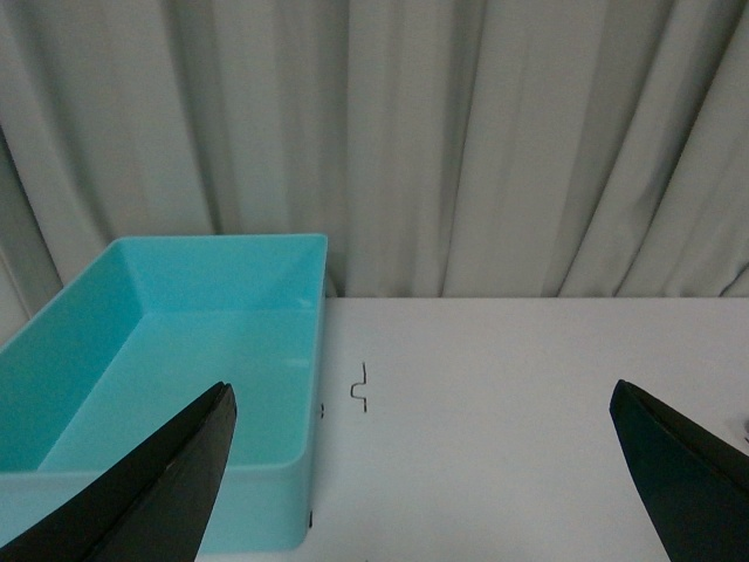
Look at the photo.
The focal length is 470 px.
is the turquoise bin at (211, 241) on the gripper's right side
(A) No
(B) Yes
A

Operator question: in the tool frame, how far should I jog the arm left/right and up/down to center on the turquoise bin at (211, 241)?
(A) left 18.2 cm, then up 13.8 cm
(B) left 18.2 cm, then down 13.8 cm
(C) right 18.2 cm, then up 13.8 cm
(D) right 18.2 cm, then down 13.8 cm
B

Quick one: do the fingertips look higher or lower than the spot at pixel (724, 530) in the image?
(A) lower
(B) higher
B

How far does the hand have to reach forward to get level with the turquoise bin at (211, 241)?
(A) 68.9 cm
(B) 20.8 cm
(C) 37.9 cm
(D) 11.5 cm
C

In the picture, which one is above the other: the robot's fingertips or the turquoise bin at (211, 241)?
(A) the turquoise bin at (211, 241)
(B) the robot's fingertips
A

